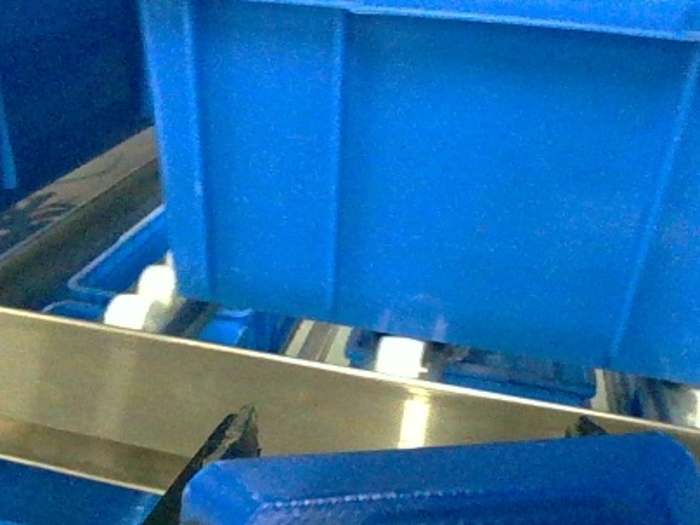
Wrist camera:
If I'm looking through this camera, how far away is the spot at pixel (496, 278)?
Depth: 31.6 cm.

What distance is the spot at pixel (648, 333) from the camera at?
The camera is 31.0 cm from the spot at pixel (648, 333).

Calculate the distance from the spot at pixel (593, 134) to the spot at pixel (648, 333).
My estimate is 9.5 cm.

Along the optical axis, what's the offset from the spot at pixel (593, 134) to the spot at pixel (635, 411)?
Estimated 5.5 cm.

The spot at pixel (603, 47) and the spot at pixel (134, 447): how much farther off is the second one?
8.0 cm farther.

How far is the spot at pixel (99, 380) from me, looking through this camera?
The spot at pixel (99, 380) sits about 32.9 cm away.

